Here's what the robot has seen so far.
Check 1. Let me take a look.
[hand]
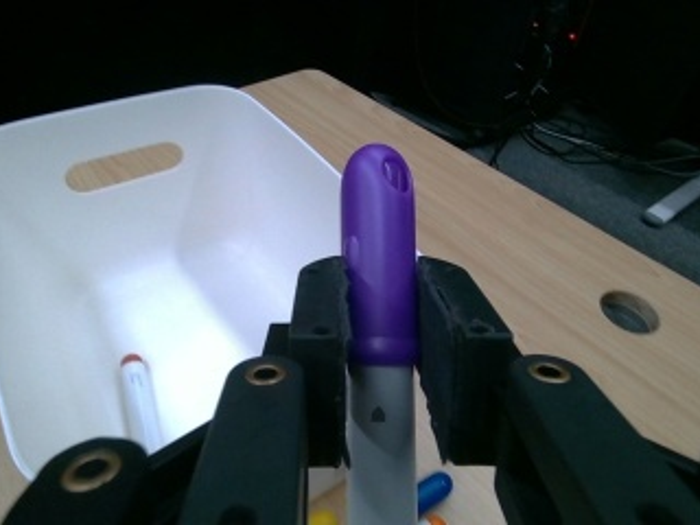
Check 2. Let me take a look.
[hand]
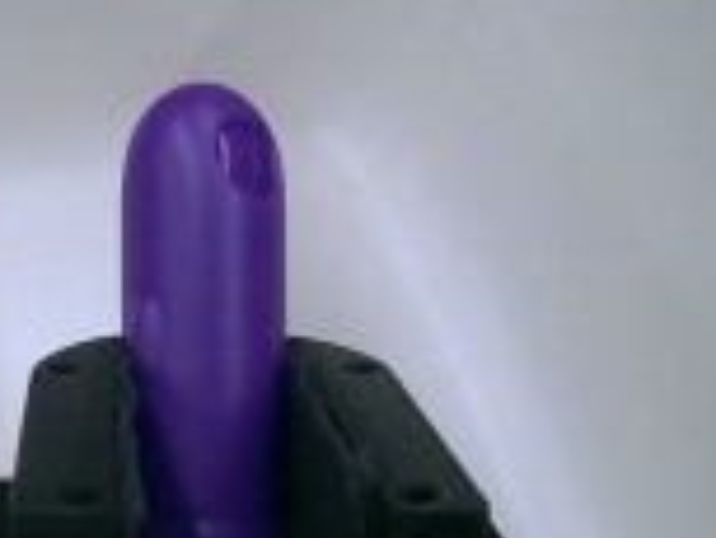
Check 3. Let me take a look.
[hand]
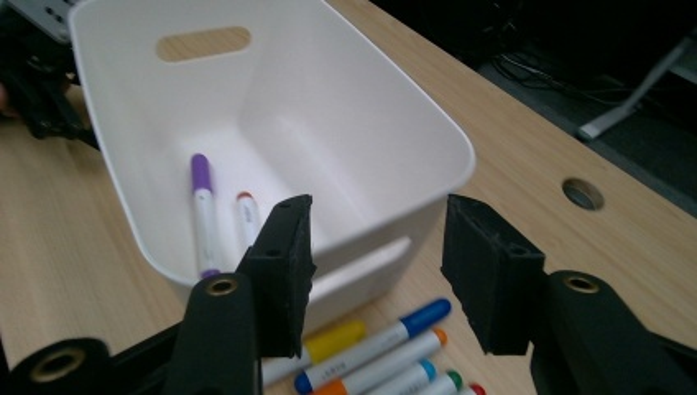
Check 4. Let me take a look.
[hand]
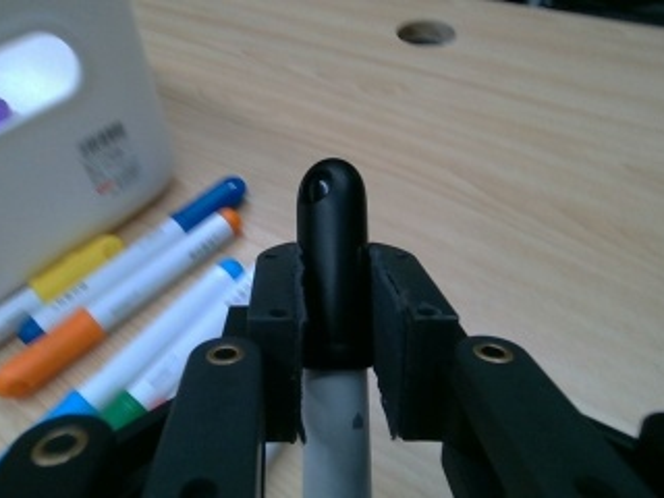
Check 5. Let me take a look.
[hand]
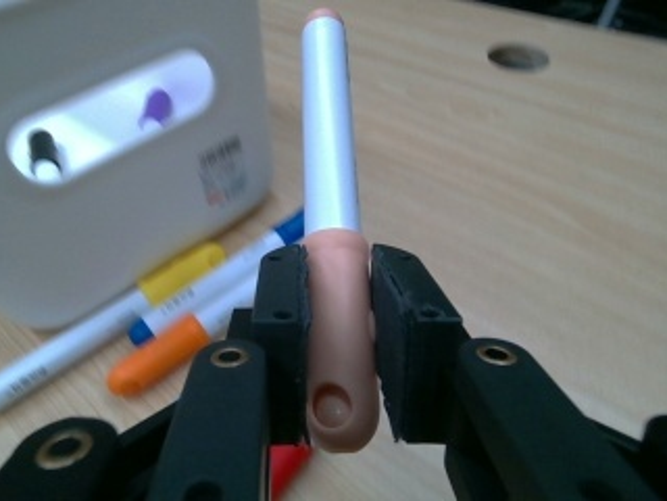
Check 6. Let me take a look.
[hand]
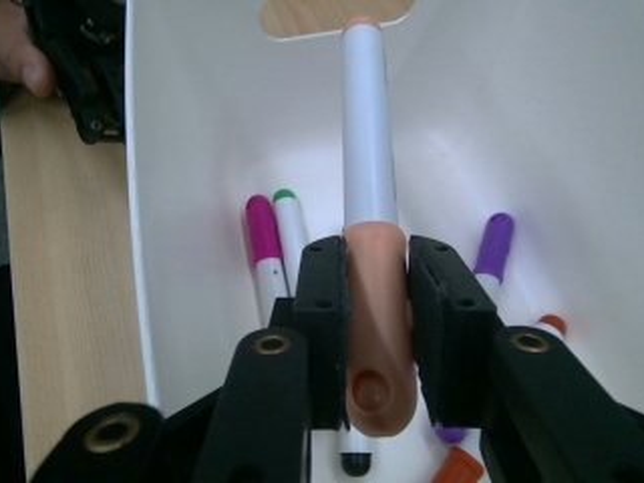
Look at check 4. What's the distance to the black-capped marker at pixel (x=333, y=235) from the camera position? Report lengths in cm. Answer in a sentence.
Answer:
It's about 9.5 cm away.
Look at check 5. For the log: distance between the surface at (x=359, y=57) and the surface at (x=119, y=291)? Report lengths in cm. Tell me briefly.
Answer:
~29.0 cm
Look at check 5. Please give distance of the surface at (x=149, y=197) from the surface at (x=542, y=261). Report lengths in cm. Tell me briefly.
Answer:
Looks like 20.2 cm.
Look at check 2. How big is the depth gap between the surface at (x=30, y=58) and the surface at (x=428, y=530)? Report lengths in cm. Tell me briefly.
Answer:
16.7 cm.
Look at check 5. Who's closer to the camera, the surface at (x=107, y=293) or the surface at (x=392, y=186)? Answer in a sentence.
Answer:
That would be the surface at (x=107, y=293).
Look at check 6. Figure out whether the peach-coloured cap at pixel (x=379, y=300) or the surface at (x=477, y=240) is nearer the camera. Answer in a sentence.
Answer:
The nearer one is the peach-coloured cap at pixel (x=379, y=300).
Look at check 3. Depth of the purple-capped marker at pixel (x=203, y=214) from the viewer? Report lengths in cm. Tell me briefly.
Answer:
Depth: 30.5 cm.
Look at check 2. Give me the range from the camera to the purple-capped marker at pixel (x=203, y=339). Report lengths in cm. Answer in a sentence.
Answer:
I'd estimate 9.6 cm.
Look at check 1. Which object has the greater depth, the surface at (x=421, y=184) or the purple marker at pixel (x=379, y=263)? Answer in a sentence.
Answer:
I think the surface at (x=421, y=184).
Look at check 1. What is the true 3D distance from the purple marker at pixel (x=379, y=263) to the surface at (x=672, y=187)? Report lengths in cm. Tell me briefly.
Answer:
About 205.9 cm, straight-line.
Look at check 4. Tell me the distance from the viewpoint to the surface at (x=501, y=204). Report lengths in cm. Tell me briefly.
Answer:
Roughly 25.9 cm from the viewpoint.
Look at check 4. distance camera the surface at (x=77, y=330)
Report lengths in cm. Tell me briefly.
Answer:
Roughly 19.1 cm from the viewpoint.
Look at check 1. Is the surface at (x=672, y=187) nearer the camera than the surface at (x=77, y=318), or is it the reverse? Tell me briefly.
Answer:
Looks like the surface at (x=77, y=318).
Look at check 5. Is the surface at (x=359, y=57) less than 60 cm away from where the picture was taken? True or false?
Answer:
true
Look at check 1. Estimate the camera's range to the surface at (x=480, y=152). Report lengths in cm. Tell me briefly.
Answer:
Maybe 184.9 cm.
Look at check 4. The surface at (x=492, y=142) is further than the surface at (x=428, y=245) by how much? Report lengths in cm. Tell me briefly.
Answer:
Around 5.3 cm, I think.
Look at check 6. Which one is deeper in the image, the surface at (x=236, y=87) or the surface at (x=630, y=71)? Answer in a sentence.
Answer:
The surface at (x=236, y=87) sits farther back.
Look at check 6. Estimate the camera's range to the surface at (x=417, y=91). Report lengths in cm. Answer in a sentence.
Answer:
It's 27.6 cm away.
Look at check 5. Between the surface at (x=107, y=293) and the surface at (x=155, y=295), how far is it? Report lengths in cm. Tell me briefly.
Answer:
Around 2.3 cm, point to point.
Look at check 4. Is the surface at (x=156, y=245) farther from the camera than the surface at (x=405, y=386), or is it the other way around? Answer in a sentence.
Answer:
The surface at (x=156, y=245) is further away.
